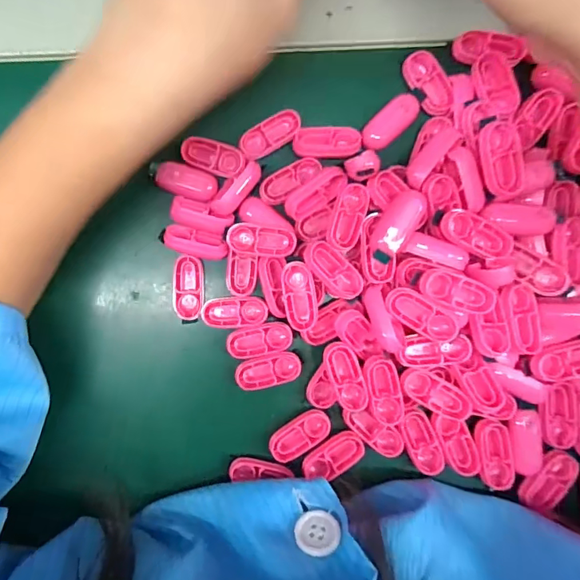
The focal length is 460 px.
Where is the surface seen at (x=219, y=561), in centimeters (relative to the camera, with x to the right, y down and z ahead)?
(-3.3, 11.7, 20.3)

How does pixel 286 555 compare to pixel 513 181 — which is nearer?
pixel 286 555

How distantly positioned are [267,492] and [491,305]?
0.138 metres

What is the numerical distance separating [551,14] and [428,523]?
0.677 ft

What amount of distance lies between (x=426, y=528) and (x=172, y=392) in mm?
172

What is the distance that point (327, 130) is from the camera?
0.241 m

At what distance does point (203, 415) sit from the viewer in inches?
12.63

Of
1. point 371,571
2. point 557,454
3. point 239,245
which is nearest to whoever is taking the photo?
point 371,571

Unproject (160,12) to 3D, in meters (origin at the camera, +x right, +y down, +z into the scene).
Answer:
(-0.046, -0.098, 0.151)

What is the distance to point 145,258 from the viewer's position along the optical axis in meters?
0.305

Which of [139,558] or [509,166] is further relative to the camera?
[509,166]

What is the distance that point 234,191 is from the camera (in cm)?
23.5

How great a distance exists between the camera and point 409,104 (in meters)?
0.245

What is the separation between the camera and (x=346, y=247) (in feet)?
0.773

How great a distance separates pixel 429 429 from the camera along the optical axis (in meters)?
0.256

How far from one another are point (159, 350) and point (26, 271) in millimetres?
150

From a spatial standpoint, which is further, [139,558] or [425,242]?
[425,242]

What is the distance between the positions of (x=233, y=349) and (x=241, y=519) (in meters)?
0.079

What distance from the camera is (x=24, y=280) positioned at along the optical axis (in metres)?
0.176

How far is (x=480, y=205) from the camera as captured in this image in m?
0.240

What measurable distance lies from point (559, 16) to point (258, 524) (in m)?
0.234

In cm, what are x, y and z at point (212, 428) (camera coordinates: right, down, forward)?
(-5.7, 9.6, 32.1)

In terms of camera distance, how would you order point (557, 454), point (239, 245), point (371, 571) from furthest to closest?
point (557, 454)
point (239, 245)
point (371, 571)
